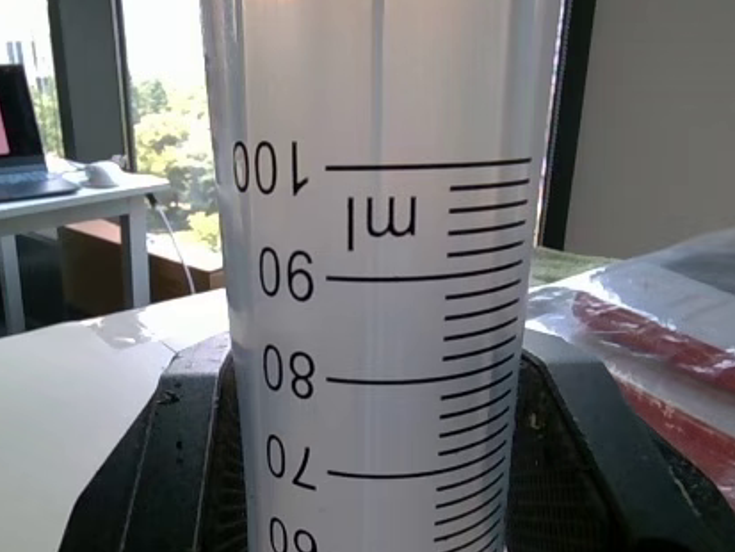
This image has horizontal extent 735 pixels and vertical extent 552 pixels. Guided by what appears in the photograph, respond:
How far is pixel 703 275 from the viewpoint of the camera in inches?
16.17

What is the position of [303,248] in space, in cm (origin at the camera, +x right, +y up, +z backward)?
(-0.6, 0.3, -6.7)

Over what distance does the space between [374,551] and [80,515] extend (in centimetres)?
3.2

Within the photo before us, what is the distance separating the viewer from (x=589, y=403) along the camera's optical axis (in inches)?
2.89

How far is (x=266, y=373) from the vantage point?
0.241ft

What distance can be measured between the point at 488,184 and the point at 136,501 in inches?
1.70

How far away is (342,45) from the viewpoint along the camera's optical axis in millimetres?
64

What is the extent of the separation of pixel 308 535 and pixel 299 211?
0.118ft

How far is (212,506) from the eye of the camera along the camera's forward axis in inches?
2.38

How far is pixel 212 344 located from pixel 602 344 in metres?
0.32

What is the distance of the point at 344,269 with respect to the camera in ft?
0.22

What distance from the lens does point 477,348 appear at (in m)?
0.07

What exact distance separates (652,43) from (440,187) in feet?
2.88

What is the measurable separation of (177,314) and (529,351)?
1.630 ft

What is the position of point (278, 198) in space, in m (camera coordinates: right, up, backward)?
(-0.009, 0.007, -0.067)

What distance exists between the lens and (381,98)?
64mm

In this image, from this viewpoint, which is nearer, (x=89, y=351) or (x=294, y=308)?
(x=294, y=308)

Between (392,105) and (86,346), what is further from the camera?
(86,346)

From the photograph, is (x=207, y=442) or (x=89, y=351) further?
(x=89, y=351)

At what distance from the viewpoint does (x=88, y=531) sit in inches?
2.32

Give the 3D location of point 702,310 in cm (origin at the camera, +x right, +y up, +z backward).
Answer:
(16.5, -1.8, -37.1)
